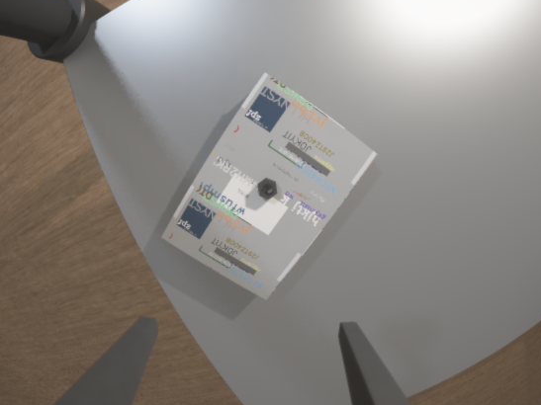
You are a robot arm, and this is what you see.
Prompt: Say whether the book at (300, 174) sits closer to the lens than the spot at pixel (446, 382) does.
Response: Yep.

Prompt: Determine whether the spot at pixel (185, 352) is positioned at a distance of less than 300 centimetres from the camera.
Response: Yep.

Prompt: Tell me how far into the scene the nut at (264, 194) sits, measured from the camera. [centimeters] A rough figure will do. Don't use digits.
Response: Twenty-six centimetres.

